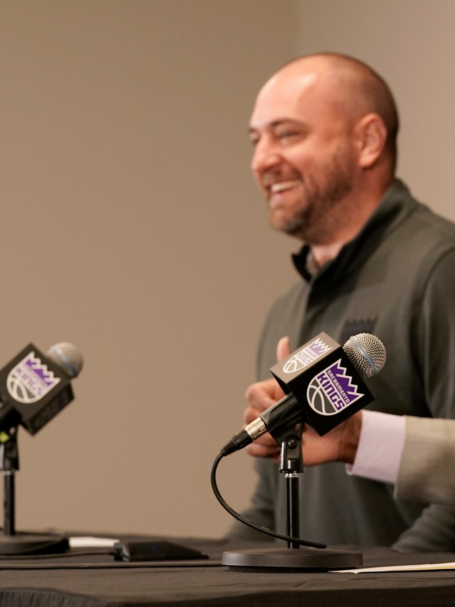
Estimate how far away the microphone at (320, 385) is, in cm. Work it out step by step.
Edge pixels: (218, 456), (384, 345)
Real size across the line of sight ~ 26.9 cm
Size in the image = sqrt((384 - 218)**2 + (456 - 345)**2) = 200 px
Focal length ~ 4010 px
Distance from the camera = focal length * real size / size in the image = 4010 * 26.9 / 200 = 539.3 cm
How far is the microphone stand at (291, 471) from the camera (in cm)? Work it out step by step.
Edge pixels: (221, 557), (362, 556)
Real size across the line of sight ~ 19.0 cm
Size in the image = sqrt((362 - 221)**2 + (557 - 556)**2) = 141 px
Distance from the camera = focal length * real size / size in the image = 4010 * 19.0 / 141 = 540.4 cm
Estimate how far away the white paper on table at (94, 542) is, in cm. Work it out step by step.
Edge pixels: (68, 542), (119, 542)
Real size across the line of sight ~ 7.6 cm
Size in the image = 119 - 68 = 51 px
Distance from the camera = focal length * real size / size in the image = 4010 * 7.6 / 51 = 597.6 cm
